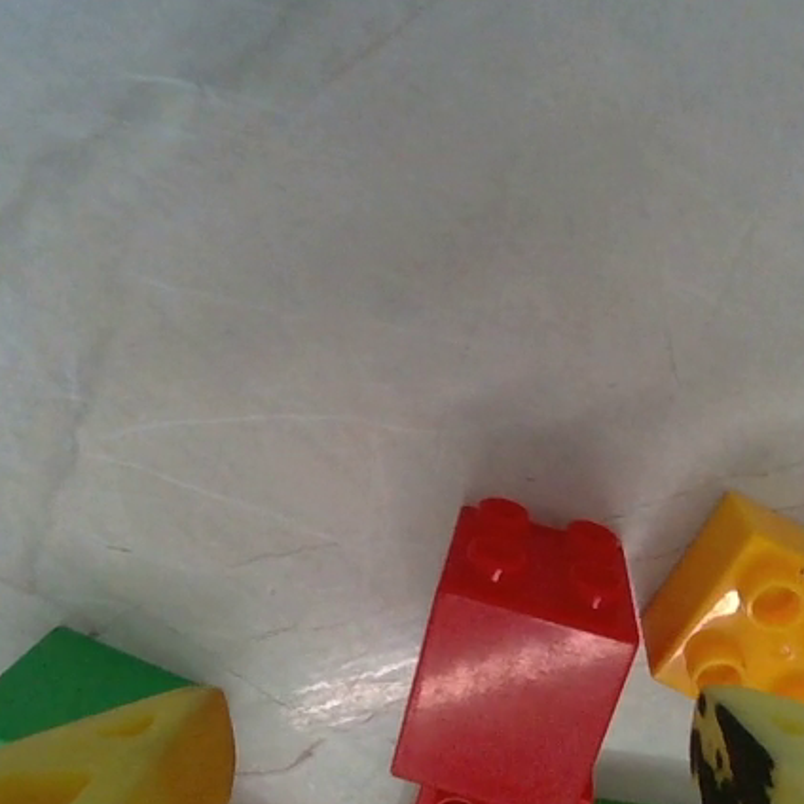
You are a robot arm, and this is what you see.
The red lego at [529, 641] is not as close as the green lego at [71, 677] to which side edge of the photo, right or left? left
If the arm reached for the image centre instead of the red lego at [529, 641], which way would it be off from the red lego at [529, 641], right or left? left
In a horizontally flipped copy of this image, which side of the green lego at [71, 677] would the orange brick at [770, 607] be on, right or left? left
